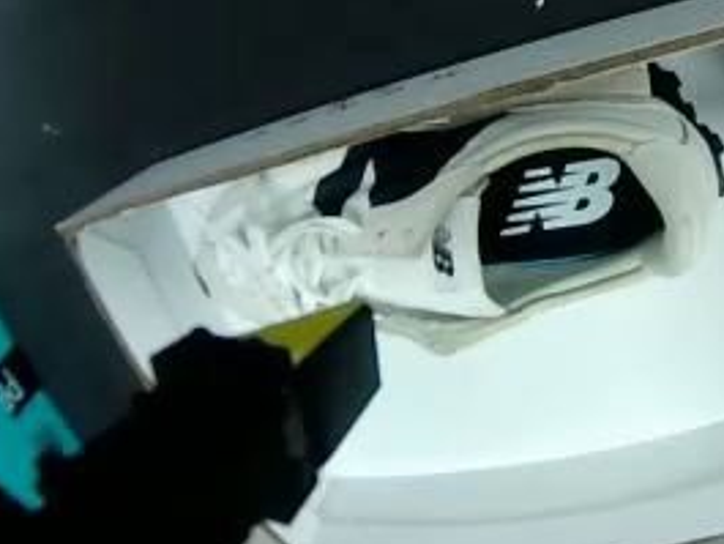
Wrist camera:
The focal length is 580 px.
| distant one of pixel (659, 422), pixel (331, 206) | pixel (659, 422) |
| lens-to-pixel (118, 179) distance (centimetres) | 41.4 |
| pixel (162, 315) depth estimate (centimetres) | 37.6 |
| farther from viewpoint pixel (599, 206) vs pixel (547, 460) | pixel (547, 460) |
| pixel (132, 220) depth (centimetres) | 36.4 |
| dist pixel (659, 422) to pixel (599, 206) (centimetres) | 20.5 |
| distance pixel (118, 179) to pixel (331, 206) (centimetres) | 23.7 |
